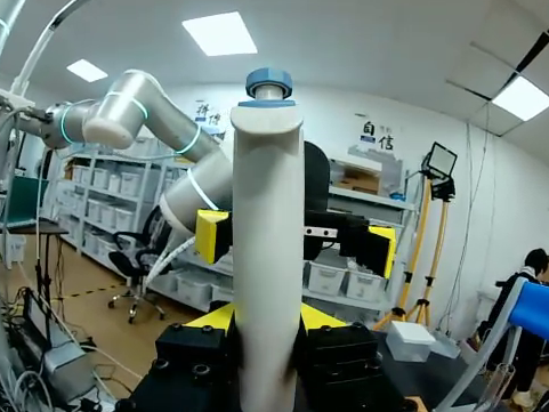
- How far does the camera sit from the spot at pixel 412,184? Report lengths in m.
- 2.149 meters
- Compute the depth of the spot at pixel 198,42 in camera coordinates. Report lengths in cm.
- 195.3 centimeters
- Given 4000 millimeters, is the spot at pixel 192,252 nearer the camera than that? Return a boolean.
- True
